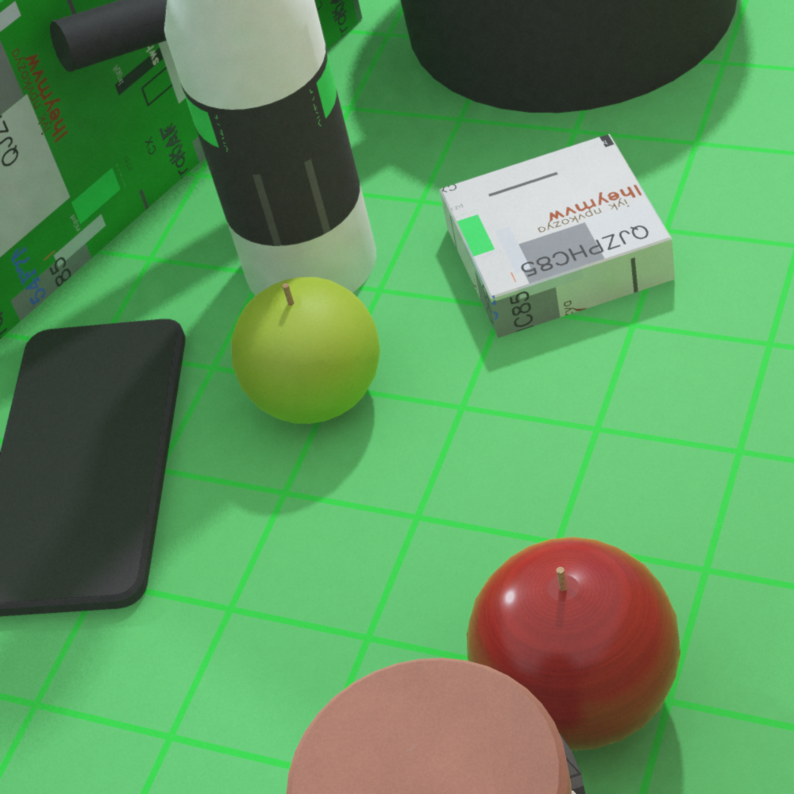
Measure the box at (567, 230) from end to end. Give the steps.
True size ≈ 8.3 cm
Edge pixels: (464, 264), (650, 203)
Apparent size = √((650 - 464)² + (264 - 203)²) = 196 px
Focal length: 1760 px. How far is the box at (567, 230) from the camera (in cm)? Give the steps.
Distance from the camera = focal length × true size / apparent size = 1760 × 8.3 / 196 = 74.5 cm
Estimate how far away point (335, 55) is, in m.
0.89
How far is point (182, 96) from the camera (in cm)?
82.3
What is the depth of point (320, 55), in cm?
69.7
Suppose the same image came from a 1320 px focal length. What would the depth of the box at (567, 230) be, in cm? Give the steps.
Distance from the camera = focal length × true size / apparent size = 1320 × 8.3 / 196 = 55.9 cm
